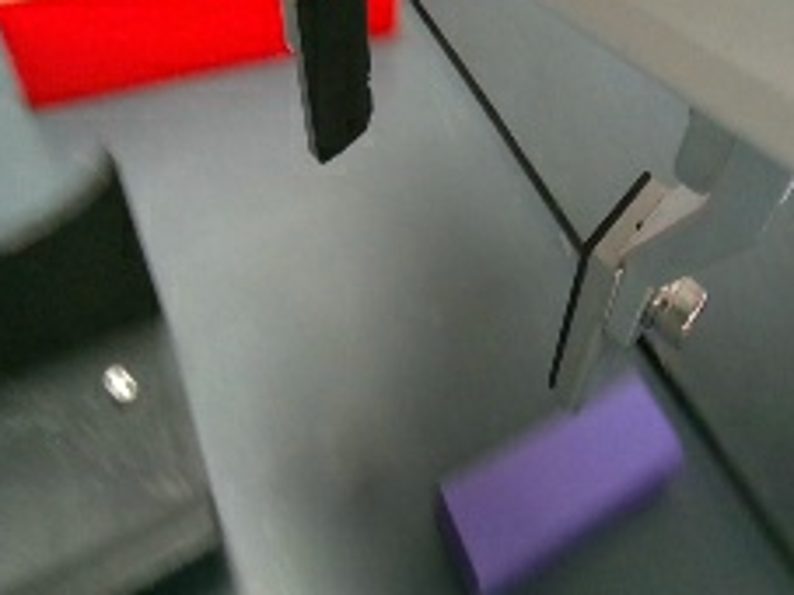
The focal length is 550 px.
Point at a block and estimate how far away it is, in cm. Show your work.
Location: (512, 512)
Endpoints: (454, 548), (670, 424)
Apparent span = sqrt((670 - 454)^2 + (548 - 424)^2) = 249 px
Actual span: about 10.1 cm
Distance = focal length * actual span / apparent span = 550 * 10.1 / 249 = 22.3 cm
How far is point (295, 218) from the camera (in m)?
0.291
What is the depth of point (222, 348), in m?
0.249
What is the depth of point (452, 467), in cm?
23.4
